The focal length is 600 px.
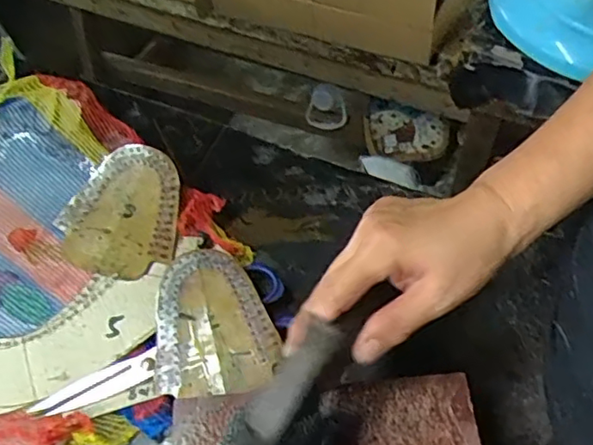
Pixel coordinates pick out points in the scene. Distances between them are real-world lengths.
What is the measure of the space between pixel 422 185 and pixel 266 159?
23.88 inches

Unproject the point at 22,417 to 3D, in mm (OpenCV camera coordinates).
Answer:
(-186, 132, 406)

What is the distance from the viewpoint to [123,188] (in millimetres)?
460

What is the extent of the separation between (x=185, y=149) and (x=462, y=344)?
0.291 metres

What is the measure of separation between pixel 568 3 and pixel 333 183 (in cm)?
37.9

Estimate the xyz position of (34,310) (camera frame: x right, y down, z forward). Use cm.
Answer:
(-18.7, 6.3, 42.7)

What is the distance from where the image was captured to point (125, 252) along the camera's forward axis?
0.443 meters

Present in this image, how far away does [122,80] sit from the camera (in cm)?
147.5

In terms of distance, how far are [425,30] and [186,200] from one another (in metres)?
0.587

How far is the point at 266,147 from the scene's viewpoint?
0.528 metres

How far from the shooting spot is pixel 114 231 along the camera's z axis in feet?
1.473

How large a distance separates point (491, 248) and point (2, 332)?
0.334 m

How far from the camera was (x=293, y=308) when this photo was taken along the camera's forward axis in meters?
0.440

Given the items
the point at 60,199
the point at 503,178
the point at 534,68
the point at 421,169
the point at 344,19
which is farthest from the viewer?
the point at 421,169

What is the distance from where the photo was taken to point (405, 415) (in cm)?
35.3

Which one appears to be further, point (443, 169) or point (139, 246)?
point (443, 169)

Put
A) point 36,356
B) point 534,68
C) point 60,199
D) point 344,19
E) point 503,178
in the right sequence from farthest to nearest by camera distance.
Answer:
point 344,19 > point 534,68 > point 60,199 > point 36,356 > point 503,178

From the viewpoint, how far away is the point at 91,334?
422 millimetres

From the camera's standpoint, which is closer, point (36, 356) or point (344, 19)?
point (36, 356)

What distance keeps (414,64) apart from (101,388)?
75.7cm

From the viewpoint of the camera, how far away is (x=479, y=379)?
40.3 centimetres

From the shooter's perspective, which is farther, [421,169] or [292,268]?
[421,169]

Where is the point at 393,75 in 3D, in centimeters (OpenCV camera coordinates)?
(16.5, -25.1, 101.8)
